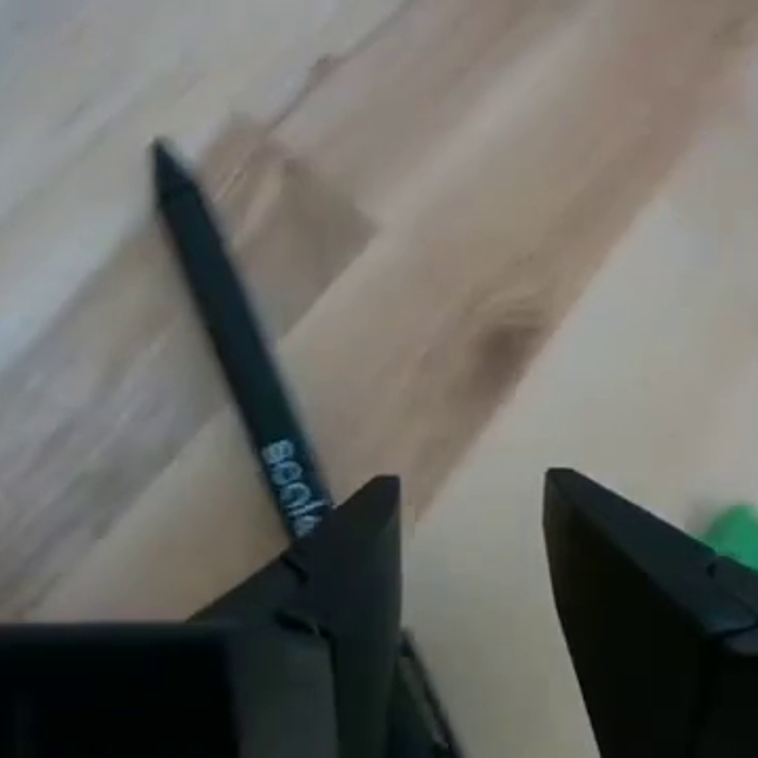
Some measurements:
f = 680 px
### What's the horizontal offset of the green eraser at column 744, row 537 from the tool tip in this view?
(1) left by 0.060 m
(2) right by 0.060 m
2

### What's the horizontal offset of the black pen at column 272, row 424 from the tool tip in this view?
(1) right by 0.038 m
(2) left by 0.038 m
2

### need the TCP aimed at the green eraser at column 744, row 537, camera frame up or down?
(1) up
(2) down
2

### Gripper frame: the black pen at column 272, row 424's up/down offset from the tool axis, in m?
up by 0.004 m

